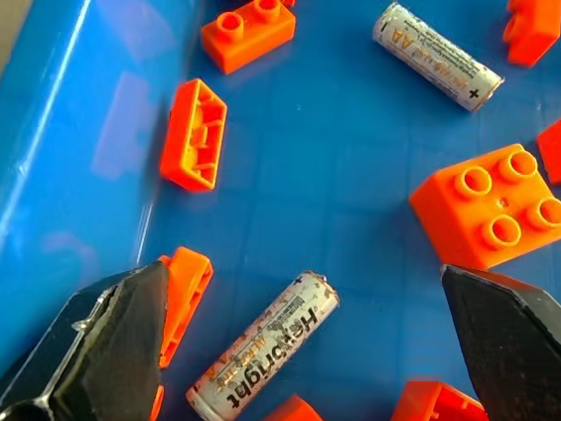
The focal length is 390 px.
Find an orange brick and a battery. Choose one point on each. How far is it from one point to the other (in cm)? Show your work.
Orange brick: at (487, 209), depth ≈ 10.8 cm
Battery: at (279, 332), depth ≈ 10.3 cm
Gap across the image ≈ 6.7 cm
Depth gap = 10.8 − 10.3 = 0.5 cm
Straight-line distance = √(gap across the image² + depth gap²) = √(6.7² + 0.5²) = 6.7 cm
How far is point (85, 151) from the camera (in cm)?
8.4
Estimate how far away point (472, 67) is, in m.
0.129
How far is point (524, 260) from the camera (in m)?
0.123
